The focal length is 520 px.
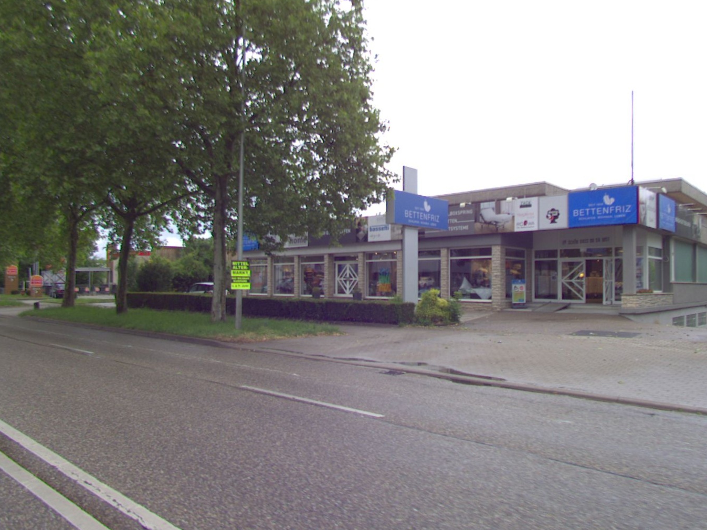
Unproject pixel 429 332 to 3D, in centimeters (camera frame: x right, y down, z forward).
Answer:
(249, 214, 1682)

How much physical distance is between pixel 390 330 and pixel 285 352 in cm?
517

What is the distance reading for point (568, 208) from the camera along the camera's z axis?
22.1 meters

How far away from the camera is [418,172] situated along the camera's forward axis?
2023 cm

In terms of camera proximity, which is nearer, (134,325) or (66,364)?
(66,364)

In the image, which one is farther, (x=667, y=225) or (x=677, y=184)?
(x=677, y=184)

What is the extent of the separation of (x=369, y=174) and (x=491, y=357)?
27.7 ft

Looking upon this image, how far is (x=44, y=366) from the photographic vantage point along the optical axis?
34.0 feet

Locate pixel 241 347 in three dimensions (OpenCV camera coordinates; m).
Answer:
(-3.09, 2.22, 14.62)

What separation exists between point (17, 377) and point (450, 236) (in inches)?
810

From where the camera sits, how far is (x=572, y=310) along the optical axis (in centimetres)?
2405

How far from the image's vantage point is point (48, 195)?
16184 millimetres

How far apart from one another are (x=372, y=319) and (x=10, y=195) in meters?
13.2

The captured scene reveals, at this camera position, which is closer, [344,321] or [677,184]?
[344,321]

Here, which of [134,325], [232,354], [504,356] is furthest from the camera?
[134,325]

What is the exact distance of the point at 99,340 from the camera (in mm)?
16883

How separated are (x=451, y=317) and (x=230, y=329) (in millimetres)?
7737

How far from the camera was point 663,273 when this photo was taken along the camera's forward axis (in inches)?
986

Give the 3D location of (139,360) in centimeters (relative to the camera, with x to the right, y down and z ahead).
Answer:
(-462, 203, 1158)

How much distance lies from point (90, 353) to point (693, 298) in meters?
28.8

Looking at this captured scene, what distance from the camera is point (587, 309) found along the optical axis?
78.0 ft

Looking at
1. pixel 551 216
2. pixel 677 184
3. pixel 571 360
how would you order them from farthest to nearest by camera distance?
1. pixel 677 184
2. pixel 551 216
3. pixel 571 360

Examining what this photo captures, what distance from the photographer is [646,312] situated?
21.3 meters
